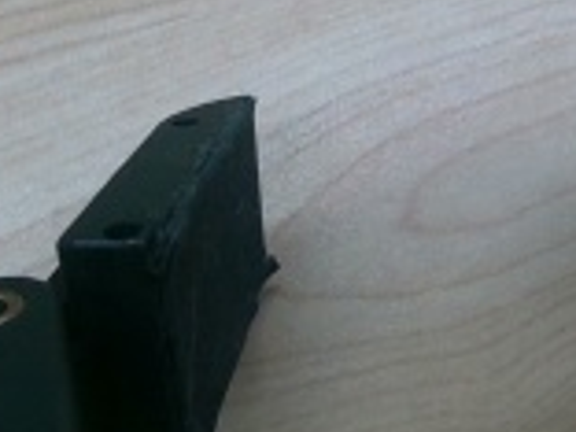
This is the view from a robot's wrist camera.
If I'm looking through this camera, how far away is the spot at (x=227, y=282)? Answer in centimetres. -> 8.5 cm
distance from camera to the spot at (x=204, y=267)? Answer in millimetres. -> 79 mm
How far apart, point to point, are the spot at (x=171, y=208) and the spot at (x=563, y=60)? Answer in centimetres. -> 7.3 cm
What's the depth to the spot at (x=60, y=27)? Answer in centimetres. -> 12.6 cm
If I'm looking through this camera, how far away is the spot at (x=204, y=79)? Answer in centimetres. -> 12.1 cm
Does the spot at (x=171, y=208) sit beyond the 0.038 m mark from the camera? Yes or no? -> yes
